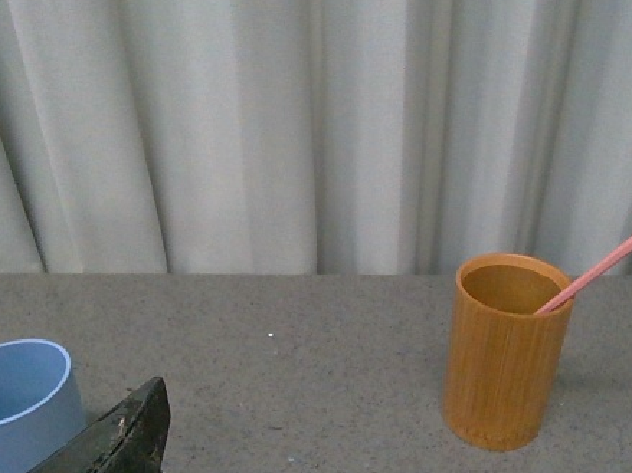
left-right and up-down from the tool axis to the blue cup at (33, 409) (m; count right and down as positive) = [-0.192, 0.172]
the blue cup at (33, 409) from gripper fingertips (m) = 0.309
